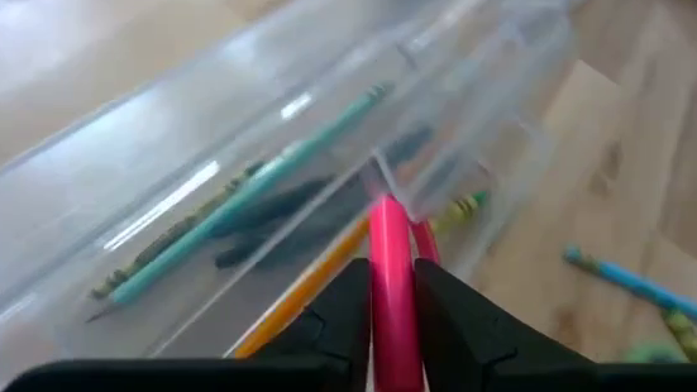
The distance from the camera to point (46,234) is 17.4 cm.
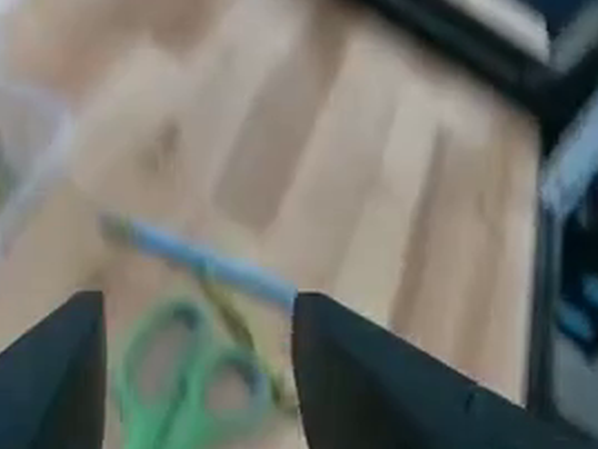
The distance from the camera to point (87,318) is 9.2 cm.
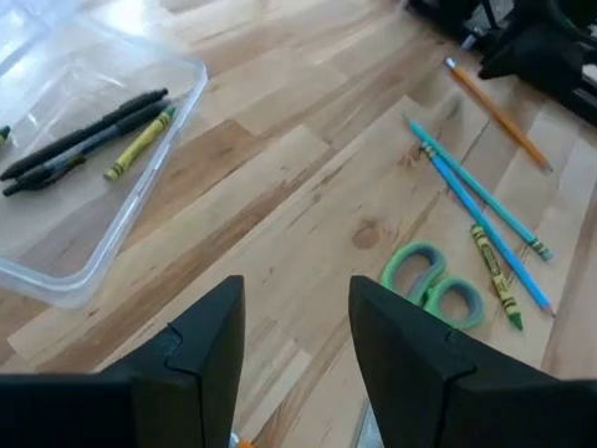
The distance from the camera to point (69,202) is 25.2 cm.
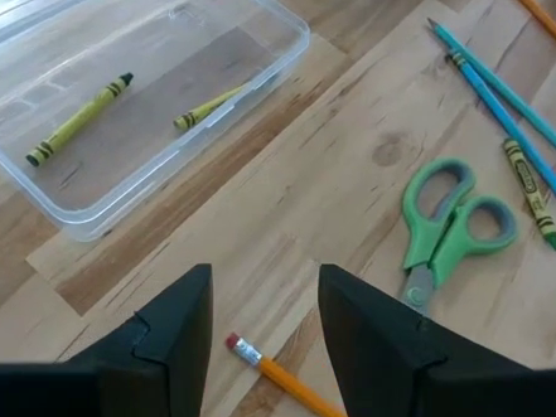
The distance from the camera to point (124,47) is 28.2 cm.
